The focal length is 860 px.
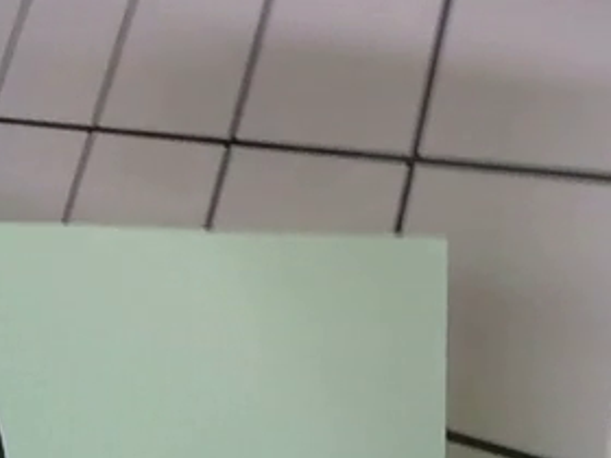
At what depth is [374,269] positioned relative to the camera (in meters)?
0.228

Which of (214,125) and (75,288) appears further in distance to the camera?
(214,125)

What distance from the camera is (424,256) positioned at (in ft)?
0.733

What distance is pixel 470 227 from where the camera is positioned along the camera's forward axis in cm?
33.1

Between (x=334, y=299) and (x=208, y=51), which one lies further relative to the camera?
(x=208, y=51)

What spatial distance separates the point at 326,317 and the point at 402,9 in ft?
0.608

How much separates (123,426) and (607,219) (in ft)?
0.574

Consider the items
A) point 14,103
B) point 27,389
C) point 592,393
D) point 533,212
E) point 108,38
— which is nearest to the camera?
point 27,389

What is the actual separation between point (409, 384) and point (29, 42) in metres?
0.382

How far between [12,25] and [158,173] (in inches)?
7.23

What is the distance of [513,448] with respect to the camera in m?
0.304

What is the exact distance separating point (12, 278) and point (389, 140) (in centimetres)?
16.9

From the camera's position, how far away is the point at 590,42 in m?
0.318

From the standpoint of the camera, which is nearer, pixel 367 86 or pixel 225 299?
pixel 225 299

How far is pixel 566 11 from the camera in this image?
32.6cm

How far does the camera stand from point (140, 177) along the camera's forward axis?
439mm

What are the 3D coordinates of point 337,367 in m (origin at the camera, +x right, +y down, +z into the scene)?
(0.009, 0.036, 0.237)

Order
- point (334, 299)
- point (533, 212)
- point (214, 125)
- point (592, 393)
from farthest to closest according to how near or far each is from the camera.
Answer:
point (214, 125) → point (533, 212) → point (592, 393) → point (334, 299)

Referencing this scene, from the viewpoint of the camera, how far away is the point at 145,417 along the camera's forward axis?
252 mm

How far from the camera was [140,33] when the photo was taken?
18.37 inches

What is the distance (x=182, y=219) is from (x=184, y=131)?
4.6 cm

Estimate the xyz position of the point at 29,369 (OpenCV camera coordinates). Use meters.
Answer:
(-0.079, 0.040, 0.256)

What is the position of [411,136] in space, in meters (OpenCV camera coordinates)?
(0.044, -0.039, 0.354)
